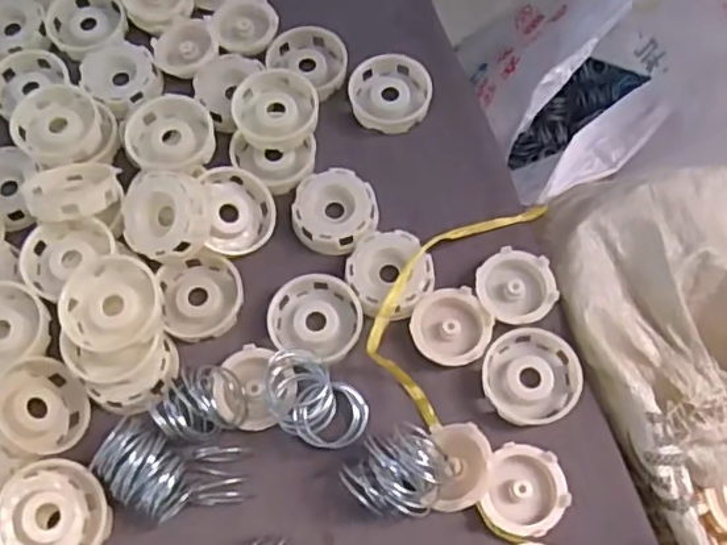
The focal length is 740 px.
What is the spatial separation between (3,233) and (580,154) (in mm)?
500

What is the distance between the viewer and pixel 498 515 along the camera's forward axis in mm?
443

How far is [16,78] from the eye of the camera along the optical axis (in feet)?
1.894

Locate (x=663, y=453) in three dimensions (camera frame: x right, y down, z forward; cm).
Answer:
(18.2, 11.0, 45.1)

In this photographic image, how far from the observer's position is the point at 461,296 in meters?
0.492

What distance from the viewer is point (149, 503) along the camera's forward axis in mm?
429

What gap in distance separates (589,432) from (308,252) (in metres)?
0.222

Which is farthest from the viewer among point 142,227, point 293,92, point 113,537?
point 293,92

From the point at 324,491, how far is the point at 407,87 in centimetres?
30.0

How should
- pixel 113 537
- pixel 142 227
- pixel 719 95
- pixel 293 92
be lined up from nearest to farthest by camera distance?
pixel 113 537 → pixel 142 227 → pixel 293 92 → pixel 719 95

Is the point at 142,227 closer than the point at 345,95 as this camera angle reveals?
Yes

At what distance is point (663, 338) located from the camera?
50.4 centimetres

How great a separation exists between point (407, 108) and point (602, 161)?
24.4cm

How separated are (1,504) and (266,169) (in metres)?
0.277

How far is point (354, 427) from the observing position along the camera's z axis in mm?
457

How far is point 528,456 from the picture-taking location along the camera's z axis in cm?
45.4

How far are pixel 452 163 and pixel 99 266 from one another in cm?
24.9

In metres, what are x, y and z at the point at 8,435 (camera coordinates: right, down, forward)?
(-0.213, 0.097, 0.445)

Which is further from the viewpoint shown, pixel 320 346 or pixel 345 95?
pixel 345 95

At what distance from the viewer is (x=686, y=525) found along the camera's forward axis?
0.443 meters

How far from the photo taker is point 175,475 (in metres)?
0.435

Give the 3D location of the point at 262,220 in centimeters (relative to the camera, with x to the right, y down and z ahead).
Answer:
(-7.2, -3.7, 52.8)

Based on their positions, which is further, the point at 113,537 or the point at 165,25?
the point at 165,25
